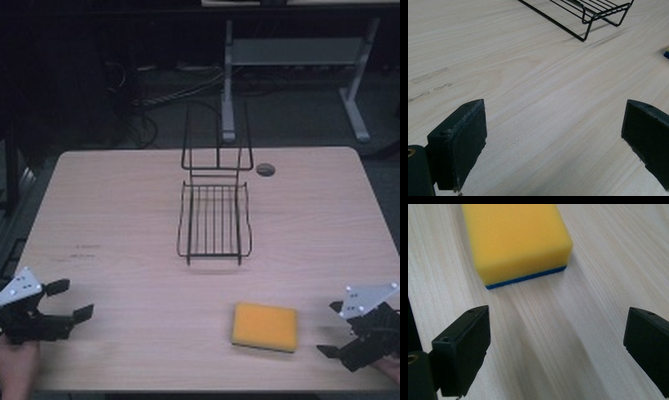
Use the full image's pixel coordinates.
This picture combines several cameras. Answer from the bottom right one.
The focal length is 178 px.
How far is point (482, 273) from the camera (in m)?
0.120
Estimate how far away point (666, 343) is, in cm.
6.6
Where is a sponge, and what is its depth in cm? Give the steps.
Pixel: (516, 238)
Edge pixels: (471, 247), (564, 227)
Apparent size = sqrt((564 - 471)**2 + (247 - 227)**2) = 95 px
Actual size ~ 6.7 cm
Distance = focal length * actual size / apparent size = 178 * 6.7 / 95 = 12.6 cm
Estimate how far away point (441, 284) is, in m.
0.146
